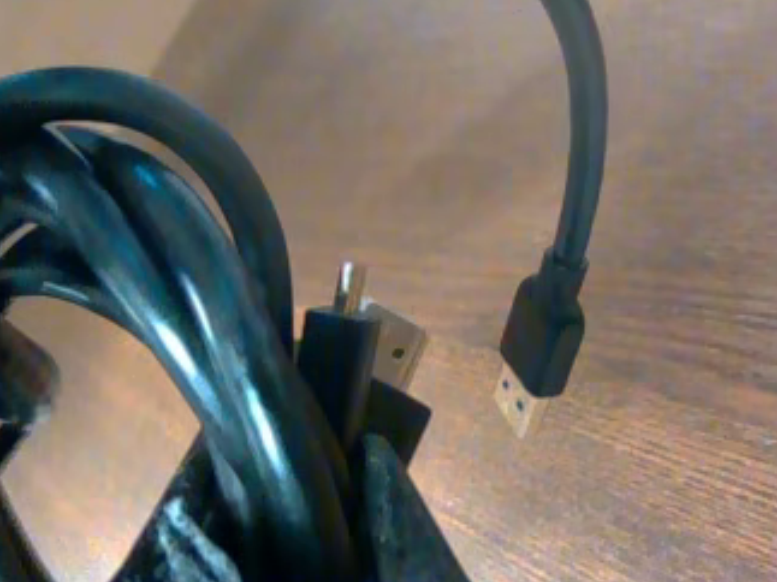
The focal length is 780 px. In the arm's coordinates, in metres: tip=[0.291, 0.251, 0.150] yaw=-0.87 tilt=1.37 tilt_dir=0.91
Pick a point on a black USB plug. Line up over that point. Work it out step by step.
Black USB plug: pixel (537, 352)
Spot straight below the gripper: below the picture
Error right in the picture ≈ 0.005 m
Error up in the picture ≈ 0.048 m
Picture right, in the arm's axes = (cos(yaw), sin(yaw)) = (cos(-0.87), sin(-0.87)) = (0.645, -0.764)
Picture up, in the arm's axes = (-sin(yaw), cos(yaw)) = (0.764, 0.645)
Move = error right × picture right + error up × picture up = 0.005 × (0.645, -0.764) + 0.048 × (0.764, 0.645) = (0.040, 0.027) m
New position = tip + move = (0.291, 0.251) + (0.040, 0.027) = (0.331, 0.278) m
Length of the move = √(0.040² + 0.027²) = 0.048 m
Lined up already (within 0.02 m)? 0.048 ≥ 0.02, so no
